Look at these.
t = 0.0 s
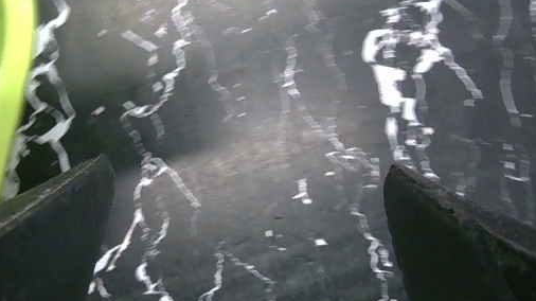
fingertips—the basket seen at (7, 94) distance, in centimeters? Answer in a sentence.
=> The fingertips are 8.2 cm from the basket seen at (7, 94).
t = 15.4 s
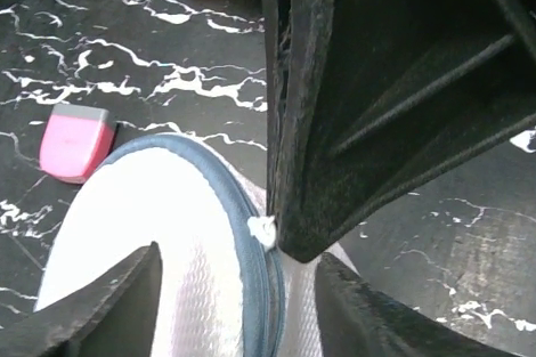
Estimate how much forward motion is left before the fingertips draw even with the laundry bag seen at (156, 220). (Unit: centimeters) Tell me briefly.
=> 2.6 cm along the approach axis.
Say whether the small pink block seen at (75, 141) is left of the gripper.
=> Yes.
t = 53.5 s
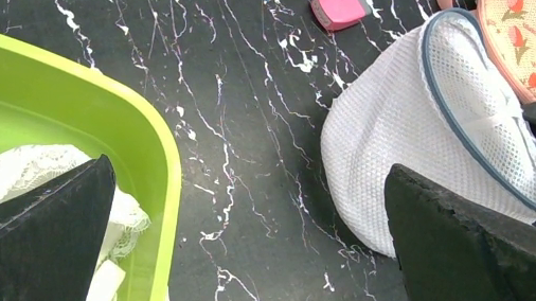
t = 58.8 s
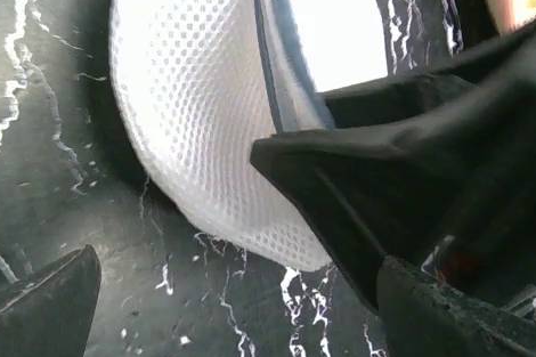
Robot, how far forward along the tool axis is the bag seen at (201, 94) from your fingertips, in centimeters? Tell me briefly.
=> Roughly 7.3 cm ahead of the tips.
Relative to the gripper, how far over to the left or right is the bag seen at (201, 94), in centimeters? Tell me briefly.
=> Approximately 1.4 cm to the left.
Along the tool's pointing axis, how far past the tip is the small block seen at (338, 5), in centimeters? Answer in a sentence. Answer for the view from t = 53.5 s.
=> I'd say 28.7 cm.
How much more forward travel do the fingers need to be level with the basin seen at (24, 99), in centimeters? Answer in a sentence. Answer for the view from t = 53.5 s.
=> I'd say 11.8 cm.
